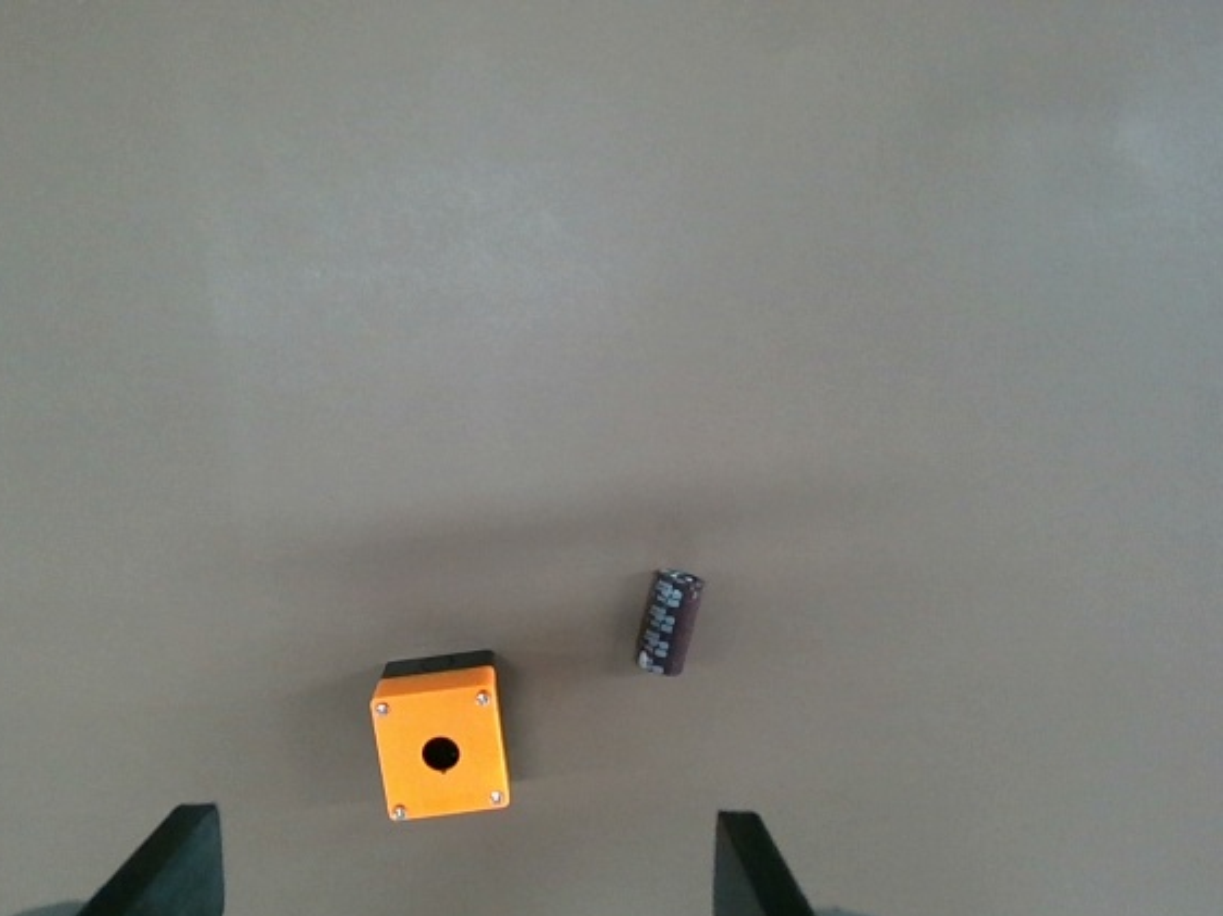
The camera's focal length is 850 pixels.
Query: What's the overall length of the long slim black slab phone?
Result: I'd need a view that shows the long slim black slab phone, and this one doesn't.
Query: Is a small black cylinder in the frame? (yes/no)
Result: Yes
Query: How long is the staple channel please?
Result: This photo doesn't show any staple channel.
